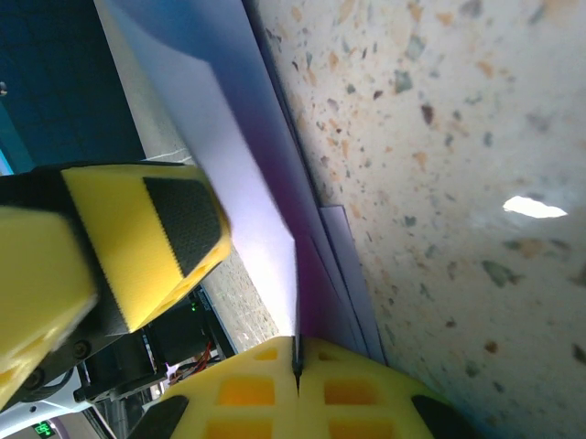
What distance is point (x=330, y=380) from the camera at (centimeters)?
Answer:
6.8 centimeters.
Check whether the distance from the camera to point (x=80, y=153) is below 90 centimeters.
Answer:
Yes.
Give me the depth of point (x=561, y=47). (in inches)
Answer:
1.2 inches.
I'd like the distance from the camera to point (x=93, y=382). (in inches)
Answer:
14.1 inches.
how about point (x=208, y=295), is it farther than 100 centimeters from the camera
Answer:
No.
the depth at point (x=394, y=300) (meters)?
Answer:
0.065 meters.
